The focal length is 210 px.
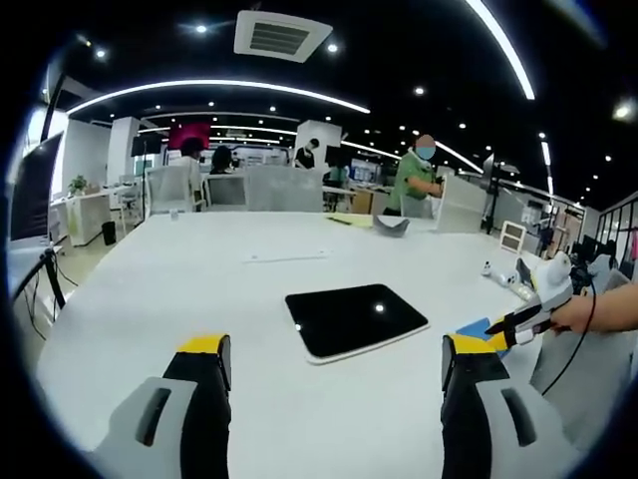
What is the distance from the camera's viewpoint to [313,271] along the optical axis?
0.500m

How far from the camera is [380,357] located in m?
0.264

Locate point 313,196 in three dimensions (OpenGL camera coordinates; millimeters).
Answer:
(-111, 291, -1256)

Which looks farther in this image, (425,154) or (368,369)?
(425,154)

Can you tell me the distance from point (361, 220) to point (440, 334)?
0.907 meters

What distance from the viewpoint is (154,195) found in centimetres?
128.0

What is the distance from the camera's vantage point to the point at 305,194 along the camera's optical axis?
122.8cm

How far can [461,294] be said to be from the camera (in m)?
0.461

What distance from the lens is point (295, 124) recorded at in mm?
6050

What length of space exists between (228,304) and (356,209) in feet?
16.014

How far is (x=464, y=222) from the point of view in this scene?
130.5cm

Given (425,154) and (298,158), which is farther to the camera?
(298,158)

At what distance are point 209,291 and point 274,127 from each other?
7031mm

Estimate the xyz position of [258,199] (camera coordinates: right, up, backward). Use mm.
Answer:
(-396, 244, -1082)

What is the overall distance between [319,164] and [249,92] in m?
2.585

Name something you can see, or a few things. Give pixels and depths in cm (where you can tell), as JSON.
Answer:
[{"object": "blue cleaning cloth", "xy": [474, 327], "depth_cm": 31.0}, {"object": "mirror", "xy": [356, 319]}, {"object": "monitor", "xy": [29, 195]}, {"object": "white table", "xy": [179, 289], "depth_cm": 32.8}]

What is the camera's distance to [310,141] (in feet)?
13.577

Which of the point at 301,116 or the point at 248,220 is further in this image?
the point at 301,116
